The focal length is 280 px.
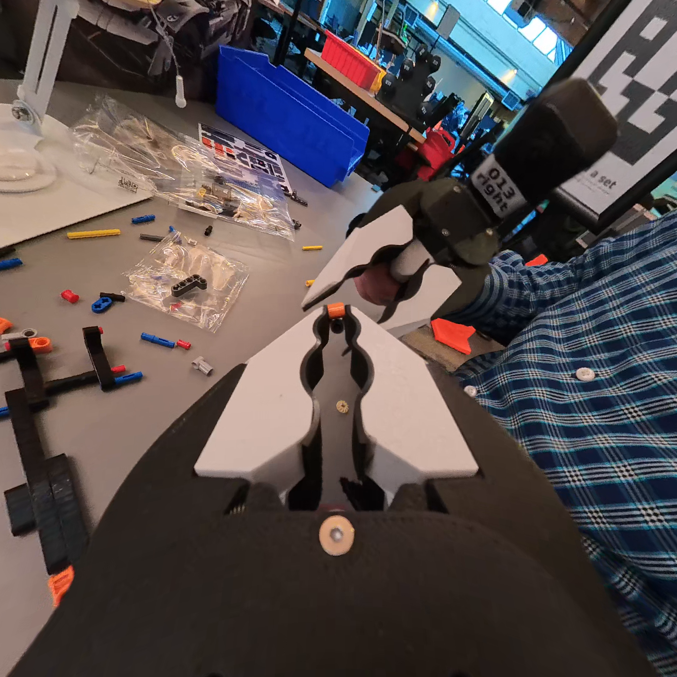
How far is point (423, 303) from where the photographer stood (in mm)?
188

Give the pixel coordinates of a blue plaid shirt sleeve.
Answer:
(586, 403)

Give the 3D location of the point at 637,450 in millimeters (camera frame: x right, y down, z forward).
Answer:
(165, 62, 157)

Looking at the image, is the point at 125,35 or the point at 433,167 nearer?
the point at 125,35

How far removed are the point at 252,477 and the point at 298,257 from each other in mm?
369

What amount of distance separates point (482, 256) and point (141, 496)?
0.228m

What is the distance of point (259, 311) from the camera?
0.302 meters

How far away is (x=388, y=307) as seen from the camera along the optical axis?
184 mm

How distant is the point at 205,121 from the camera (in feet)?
1.704

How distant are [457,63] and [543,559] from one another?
21.551ft

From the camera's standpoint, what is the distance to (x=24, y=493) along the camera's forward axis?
0.143 meters

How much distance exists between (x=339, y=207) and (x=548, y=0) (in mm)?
6549

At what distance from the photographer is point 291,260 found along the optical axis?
0.385 m

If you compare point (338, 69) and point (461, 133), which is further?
point (461, 133)

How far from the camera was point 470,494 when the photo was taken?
2.32 inches

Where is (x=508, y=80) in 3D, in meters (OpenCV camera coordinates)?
(2.762, -4.202, 4.621)

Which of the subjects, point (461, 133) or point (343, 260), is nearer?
point (343, 260)

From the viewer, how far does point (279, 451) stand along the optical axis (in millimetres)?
67
